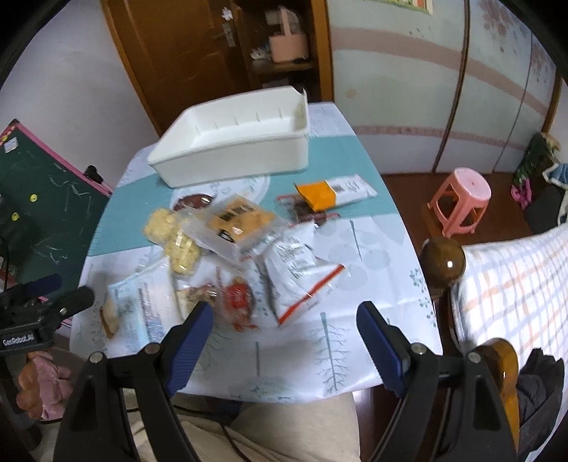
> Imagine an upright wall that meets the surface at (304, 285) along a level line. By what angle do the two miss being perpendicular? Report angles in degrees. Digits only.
42
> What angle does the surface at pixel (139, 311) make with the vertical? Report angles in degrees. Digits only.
75
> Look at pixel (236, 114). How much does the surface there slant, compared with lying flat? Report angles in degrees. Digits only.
87
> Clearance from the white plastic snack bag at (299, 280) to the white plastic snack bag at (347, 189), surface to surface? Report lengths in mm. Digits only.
62
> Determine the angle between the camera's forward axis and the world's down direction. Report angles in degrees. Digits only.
36
